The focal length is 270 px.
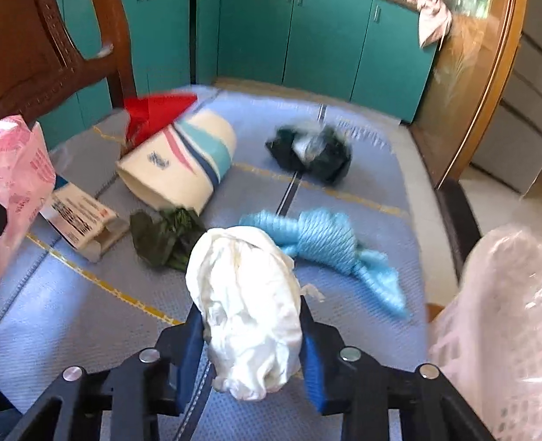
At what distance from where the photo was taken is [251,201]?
21.8 centimetres

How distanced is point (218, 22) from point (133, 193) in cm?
153.7

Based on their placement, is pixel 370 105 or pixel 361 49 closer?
pixel 361 49

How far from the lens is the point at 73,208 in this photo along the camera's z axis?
166 mm

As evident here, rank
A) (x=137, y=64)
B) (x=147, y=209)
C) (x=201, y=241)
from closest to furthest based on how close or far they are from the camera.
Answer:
1. (x=201, y=241)
2. (x=147, y=209)
3. (x=137, y=64)

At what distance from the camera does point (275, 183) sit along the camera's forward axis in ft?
0.780

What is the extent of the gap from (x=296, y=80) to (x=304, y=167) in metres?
1.466

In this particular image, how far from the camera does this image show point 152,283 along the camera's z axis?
0.157 metres

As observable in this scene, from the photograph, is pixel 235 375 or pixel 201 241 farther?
pixel 201 241

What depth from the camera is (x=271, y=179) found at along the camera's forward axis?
24.1 cm

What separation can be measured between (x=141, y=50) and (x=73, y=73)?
29.17 inches

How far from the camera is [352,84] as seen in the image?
1.403m

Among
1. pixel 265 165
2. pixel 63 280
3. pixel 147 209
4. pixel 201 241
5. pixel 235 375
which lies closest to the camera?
pixel 235 375

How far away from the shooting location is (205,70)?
1.305 m

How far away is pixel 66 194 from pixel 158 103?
0.365 feet

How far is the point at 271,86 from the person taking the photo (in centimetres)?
152.7

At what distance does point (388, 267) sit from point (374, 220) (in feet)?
0.208

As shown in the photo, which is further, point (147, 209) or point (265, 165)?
point (265, 165)

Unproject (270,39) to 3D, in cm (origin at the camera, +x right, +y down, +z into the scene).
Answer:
(1.8, -104.5, 130.3)

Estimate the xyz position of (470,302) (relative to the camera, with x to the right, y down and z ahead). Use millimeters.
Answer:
(110, 42, 113)

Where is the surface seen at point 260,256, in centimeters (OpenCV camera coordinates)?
(-0.4, 1.3, 10.2)

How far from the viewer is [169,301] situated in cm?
15.0

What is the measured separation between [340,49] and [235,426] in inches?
64.20
